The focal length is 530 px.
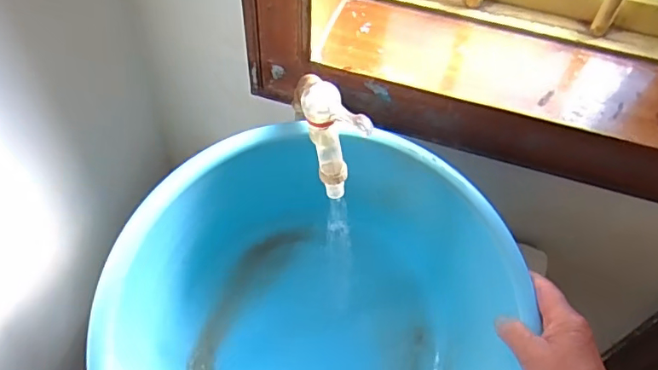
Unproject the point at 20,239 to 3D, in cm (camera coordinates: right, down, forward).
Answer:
(-29.3, 5.1, 50.4)

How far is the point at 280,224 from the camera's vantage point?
0.596m

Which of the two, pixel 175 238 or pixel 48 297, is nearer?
pixel 175 238

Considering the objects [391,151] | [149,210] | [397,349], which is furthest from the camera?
[397,349]

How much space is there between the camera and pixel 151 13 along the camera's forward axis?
595 mm

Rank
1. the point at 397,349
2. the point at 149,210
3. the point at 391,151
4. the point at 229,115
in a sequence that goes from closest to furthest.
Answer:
the point at 149,210 → the point at 391,151 → the point at 397,349 → the point at 229,115

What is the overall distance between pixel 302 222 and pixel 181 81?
0.807ft

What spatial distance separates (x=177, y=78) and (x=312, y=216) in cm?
25.1

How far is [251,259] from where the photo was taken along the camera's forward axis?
1.925ft

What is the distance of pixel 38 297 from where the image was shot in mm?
546

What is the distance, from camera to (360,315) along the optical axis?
0.589 metres

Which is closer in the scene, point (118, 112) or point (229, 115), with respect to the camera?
point (118, 112)

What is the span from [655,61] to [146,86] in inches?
22.03

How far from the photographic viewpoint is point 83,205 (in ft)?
1.934

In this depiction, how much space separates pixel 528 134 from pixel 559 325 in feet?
0.600

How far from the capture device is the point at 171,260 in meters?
0.498

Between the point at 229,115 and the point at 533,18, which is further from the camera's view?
the point at 229,115

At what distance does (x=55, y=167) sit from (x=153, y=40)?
0.611 ft

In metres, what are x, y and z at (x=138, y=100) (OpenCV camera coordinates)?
(-0.231, -0.103, 0.642)

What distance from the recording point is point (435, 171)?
1.640 ft

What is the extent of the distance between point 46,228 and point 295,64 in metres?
0.300

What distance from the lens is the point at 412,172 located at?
0.516m

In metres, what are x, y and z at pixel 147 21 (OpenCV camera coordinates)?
(-0.205, -0.184, 0.597)
